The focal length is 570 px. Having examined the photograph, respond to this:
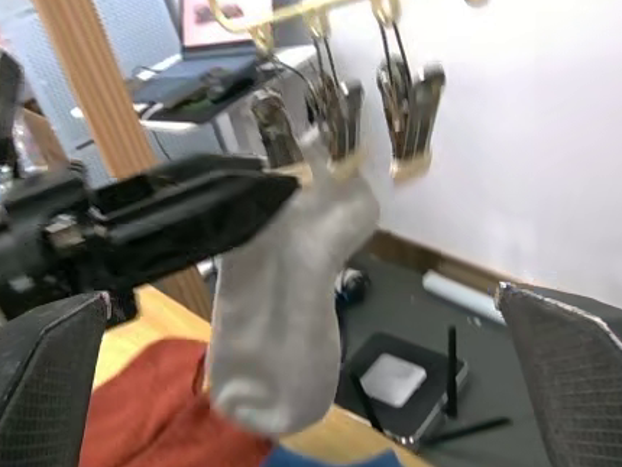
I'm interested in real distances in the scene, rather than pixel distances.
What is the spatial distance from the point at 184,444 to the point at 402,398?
0.740m

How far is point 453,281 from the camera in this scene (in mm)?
1341

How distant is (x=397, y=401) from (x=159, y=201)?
0.927 meters

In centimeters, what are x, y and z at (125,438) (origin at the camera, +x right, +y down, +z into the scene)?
(-13.6, 15.1, 39.8)

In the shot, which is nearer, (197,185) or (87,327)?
(87,327)

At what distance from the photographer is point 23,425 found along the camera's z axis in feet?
0.214

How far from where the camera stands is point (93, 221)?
19.7 cm

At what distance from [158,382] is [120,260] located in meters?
0.267

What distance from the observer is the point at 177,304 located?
54.9 centimetres

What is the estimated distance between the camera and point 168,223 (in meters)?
0.199

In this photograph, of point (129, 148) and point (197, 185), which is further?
point (129, 148)

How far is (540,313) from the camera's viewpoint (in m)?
0.097

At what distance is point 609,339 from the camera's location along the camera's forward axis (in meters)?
0.078

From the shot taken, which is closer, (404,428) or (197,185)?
(197,185)

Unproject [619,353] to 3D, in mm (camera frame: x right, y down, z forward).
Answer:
(40, 16, 76)

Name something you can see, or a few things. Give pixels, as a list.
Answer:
- light grey sock [279, 282]

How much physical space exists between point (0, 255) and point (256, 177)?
0.094 m

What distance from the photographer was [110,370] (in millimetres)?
482
